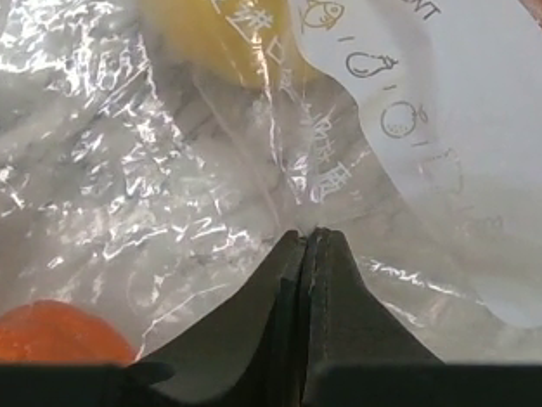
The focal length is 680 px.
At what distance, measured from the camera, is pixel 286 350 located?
8.4cm

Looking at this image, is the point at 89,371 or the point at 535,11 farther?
the point at 535,11

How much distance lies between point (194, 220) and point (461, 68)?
10.4 centimetres

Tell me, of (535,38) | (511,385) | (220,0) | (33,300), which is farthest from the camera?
(33,300)

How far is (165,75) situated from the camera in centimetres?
22.7

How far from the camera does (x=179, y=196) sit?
22.1cm

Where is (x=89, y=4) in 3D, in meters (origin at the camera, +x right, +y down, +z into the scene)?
(-0.060, -0.067, 0.230)

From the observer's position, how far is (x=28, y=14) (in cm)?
22.7

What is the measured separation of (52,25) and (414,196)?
0.14m

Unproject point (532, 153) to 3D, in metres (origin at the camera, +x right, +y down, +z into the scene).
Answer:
(0.058, -0.011, 0.146)

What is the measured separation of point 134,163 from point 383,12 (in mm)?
102

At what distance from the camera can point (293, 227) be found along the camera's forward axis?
0.22 metres

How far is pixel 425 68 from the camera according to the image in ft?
0.49

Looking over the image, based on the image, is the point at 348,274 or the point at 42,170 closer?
the point at 348,274

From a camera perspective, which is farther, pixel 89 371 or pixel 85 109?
pixel 85 109

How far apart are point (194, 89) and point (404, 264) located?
89mm

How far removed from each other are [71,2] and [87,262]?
3.41 inches

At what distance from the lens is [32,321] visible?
153 millimetres

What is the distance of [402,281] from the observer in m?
0.22

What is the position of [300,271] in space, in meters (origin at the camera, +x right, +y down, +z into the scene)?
(0.005, 0.011, 0.117)

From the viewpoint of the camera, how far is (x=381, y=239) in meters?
0.22

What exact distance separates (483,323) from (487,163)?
8.9 centimetres

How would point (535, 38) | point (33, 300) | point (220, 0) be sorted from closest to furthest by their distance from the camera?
point (535, 38)
point (220, 0)
point (33, 300)
